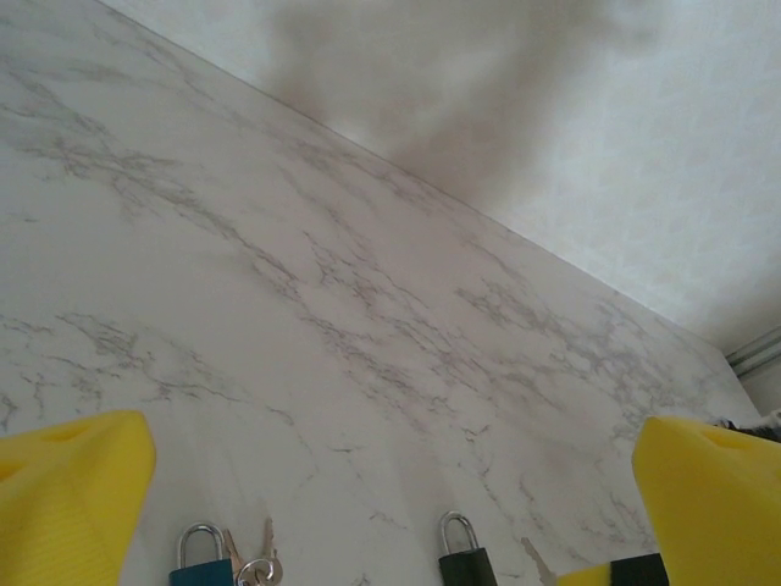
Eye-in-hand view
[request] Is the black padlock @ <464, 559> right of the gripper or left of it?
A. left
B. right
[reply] B
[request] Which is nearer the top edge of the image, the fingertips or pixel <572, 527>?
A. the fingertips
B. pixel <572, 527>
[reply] A
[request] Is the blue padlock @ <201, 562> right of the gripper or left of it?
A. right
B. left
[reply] B
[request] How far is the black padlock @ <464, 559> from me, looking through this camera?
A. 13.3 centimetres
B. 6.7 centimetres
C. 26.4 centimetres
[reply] C
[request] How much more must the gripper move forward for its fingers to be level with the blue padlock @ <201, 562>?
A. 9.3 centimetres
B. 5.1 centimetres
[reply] B
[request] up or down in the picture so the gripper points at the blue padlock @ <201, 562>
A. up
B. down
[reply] B
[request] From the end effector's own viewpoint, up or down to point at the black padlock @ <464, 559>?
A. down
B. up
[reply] A
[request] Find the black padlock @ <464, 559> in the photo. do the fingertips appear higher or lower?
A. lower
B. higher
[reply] B
